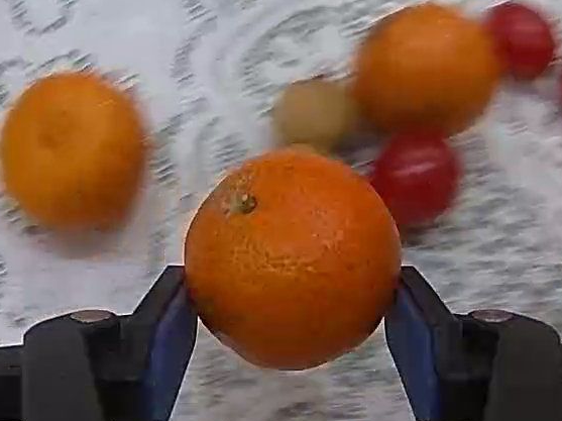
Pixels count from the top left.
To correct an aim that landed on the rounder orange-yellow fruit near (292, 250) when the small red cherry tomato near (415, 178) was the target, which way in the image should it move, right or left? right
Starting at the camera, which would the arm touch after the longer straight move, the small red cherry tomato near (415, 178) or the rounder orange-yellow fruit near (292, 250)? the small red cherry tomato
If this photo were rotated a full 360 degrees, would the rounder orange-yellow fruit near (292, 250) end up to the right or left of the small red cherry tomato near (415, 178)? left
